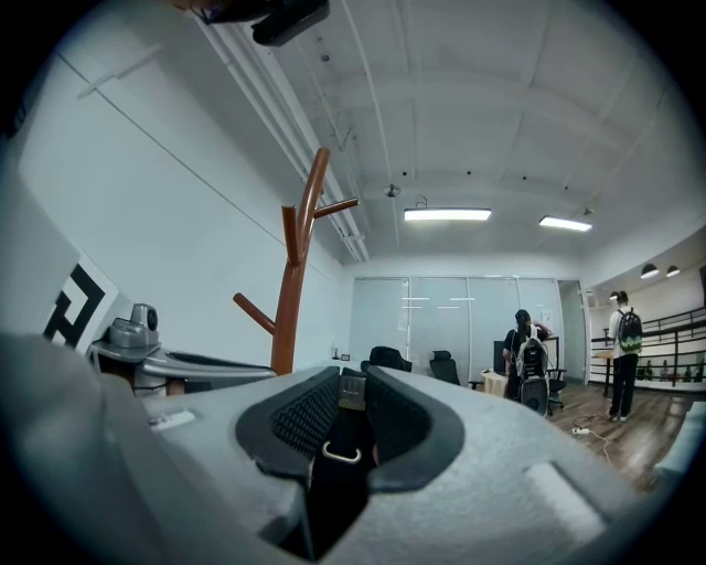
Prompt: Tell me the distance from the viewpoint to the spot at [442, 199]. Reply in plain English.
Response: In camera coordinates, the spot at [442, 199] has a depth of 256.0 centimeters.

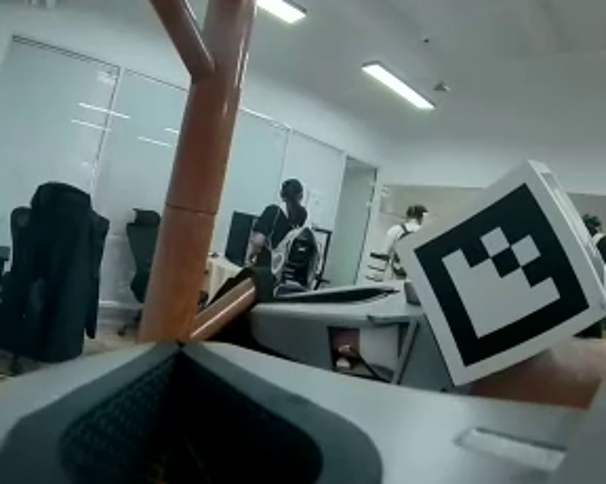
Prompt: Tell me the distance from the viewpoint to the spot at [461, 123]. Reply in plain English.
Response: In camera coordinates, the spot at [461, 123] has a depth of 482.4 centimeters.

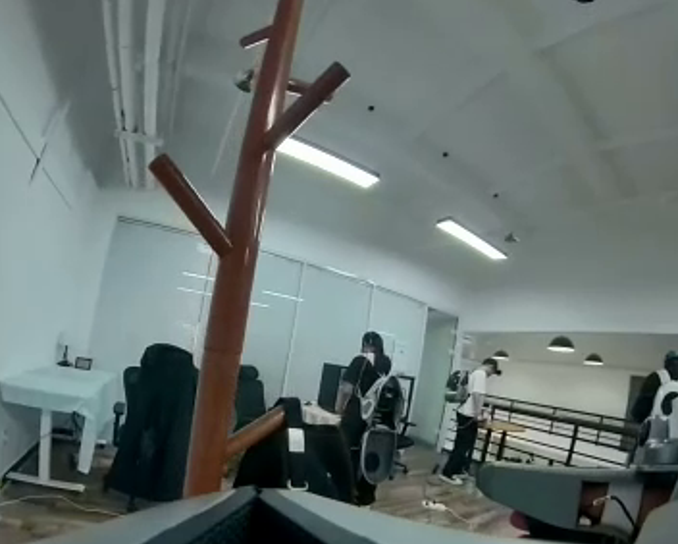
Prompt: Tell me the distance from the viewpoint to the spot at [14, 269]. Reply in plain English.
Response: In camera coordinates, the spot at [14, 269] has a depth of 108.8 centimeters.

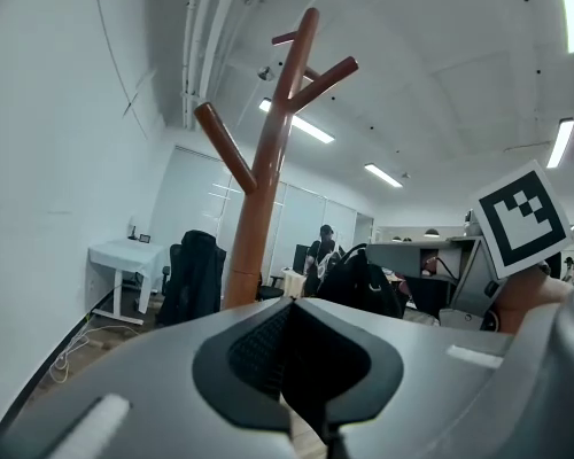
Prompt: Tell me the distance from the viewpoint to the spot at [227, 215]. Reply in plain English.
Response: In camera coordinates, the spot at [227, 215] has a depth of 299.7 centimeters.

